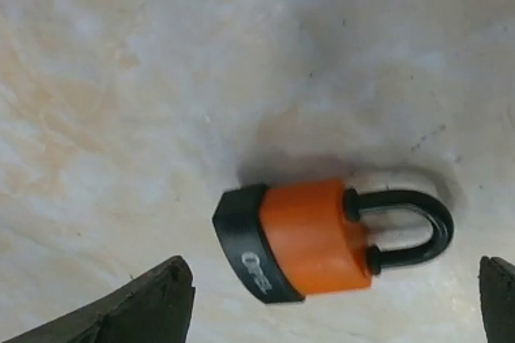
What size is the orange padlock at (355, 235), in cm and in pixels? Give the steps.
Real size ≈ 7.3 cm
Endpoints: (221, 247), (453, 228)
Size in pixels = √((453 − 221)² + (247 − 228)²) = 233 px
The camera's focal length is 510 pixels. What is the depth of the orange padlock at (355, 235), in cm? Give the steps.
Depth = focal length × real size ÷ size in pixels = 510 × 7.3 ÷ 233 = 16.0 cm
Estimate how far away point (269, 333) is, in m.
0.242
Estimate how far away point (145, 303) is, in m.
0.113
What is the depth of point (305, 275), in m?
0.163
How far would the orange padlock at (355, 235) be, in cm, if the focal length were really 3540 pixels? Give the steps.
Depth = focal length × real size ÷ size in pixels = 3540 × 7.3 ÷ 233 = 110.9 cm
